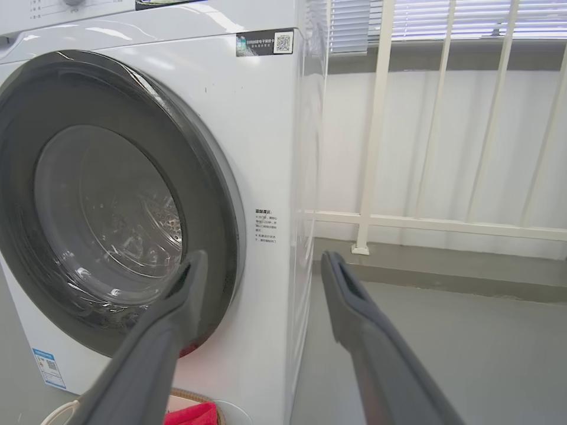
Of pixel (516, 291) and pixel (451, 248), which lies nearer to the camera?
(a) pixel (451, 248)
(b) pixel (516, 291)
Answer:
b
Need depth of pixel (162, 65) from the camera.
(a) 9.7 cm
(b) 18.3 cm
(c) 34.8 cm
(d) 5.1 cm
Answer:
c
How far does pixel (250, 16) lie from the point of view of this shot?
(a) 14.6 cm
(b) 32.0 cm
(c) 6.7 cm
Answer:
b
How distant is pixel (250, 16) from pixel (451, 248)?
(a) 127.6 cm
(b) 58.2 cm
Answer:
a
